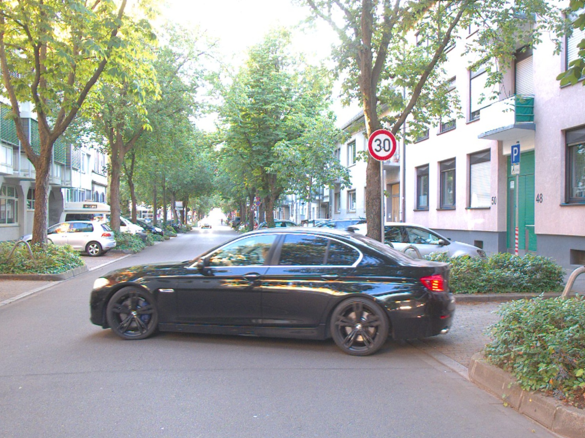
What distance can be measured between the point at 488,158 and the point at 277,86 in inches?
651

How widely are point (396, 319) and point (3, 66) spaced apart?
1463cm

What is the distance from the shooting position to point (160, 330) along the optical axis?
8.27m

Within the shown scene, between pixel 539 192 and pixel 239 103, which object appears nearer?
pixel 539 192

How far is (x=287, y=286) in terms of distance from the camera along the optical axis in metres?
7.65

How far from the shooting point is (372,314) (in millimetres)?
7603

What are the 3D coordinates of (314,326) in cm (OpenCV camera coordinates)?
(26, 122, 768)

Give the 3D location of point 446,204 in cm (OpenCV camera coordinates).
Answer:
(636, -59, 2642)

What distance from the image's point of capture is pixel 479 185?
22.9 meters

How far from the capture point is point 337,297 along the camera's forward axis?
7.55 meters

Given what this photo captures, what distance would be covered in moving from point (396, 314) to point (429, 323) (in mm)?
390

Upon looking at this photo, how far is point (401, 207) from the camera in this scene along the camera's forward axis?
3204cm

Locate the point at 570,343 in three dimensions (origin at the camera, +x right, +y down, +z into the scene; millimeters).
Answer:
(2420, 1037, 5540)

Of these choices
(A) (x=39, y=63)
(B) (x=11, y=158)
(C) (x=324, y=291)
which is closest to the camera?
(C) (x=324, y=291)

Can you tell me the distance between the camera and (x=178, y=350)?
7573mm

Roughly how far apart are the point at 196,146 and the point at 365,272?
143ft

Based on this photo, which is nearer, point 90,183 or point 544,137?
point 544,137

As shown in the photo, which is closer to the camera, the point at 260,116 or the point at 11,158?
the point at 11,158

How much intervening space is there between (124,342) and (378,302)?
3236 mm

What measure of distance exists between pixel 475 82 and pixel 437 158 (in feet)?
14.2

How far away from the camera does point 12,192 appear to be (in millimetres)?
36106

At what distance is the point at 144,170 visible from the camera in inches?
1606

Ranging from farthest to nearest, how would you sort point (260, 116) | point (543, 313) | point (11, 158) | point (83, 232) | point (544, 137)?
point (260, 116), point (11, 158), point (83, 232), point (544, 137), point (543, 313)
